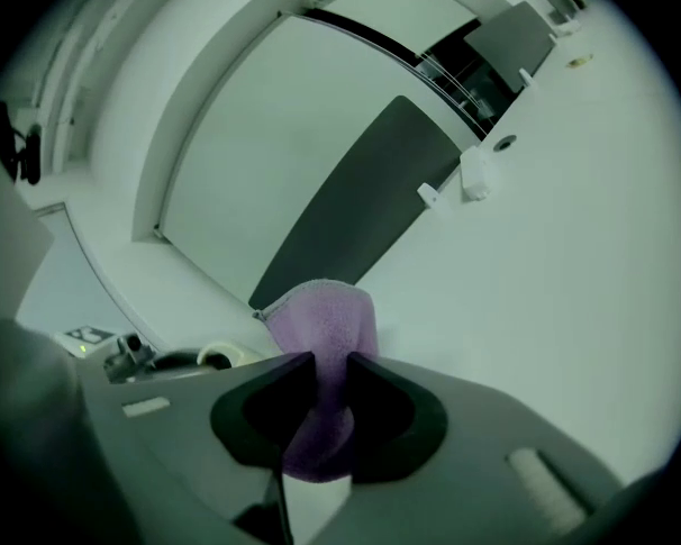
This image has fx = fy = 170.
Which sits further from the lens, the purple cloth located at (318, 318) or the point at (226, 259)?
point at (226, 259)

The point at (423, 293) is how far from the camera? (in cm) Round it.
26

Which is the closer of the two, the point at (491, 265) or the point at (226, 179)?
point at (491, 265)

